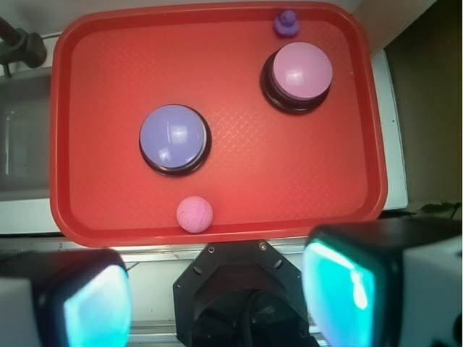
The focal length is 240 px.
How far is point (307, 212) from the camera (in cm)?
29.1
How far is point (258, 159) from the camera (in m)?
0.294
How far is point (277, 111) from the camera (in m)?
0.299
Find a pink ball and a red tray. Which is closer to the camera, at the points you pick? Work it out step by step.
Pink ball: pixel (194, 214), depth ≈ 25.2 cm
Red tray: pixel (231, 181), depth ≈ 29.1 cm
Compare the depths: 25.2 < 29.1
Answer: pink ball
